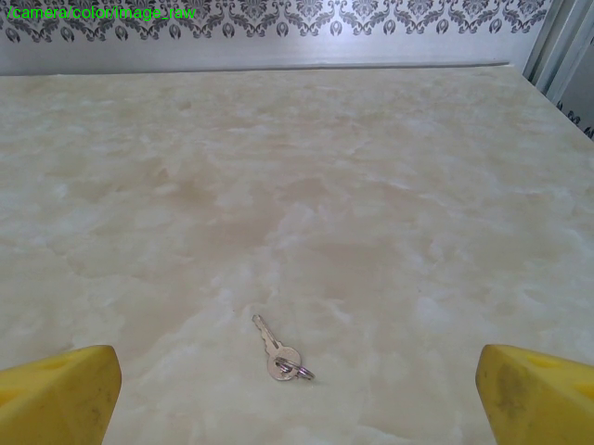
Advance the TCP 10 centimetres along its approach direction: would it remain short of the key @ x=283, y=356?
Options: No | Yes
No
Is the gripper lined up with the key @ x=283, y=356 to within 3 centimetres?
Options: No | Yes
No
